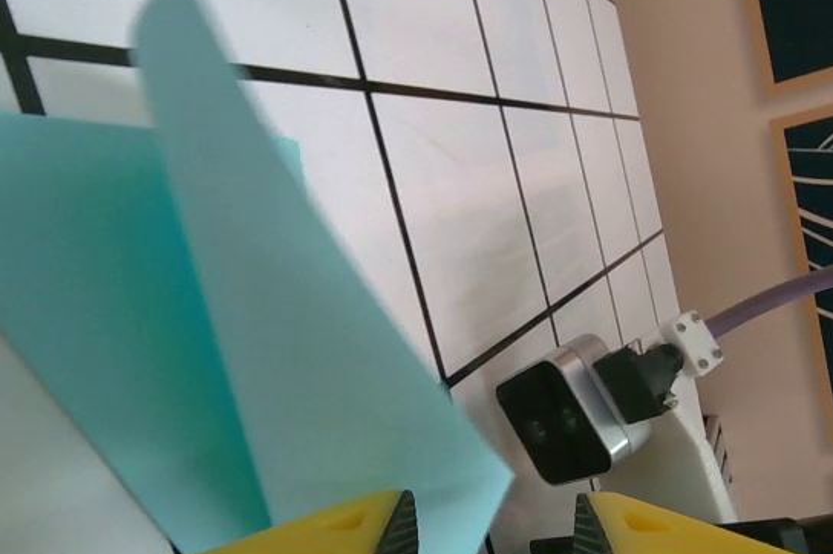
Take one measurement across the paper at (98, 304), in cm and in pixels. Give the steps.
Physical size ≈ 8.0 cm
Opposite edges: (43, 118), (168, 536)
Size in the image = sqrt((168 - 43)^2 + (536 - 118)^2) = 436 px
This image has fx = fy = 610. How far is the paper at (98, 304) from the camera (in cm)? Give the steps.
Depth = focal length * physical size / size in the image = 610 * 8.0 / 436 = 11.2 cm
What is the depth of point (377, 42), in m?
0.199
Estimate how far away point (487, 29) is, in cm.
28.0
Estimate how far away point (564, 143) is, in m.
0.348
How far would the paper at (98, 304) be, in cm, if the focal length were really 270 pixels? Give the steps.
Depth = focal length * physical size / size in the image = 270 * 8.0 / 436 = 5.0 cm
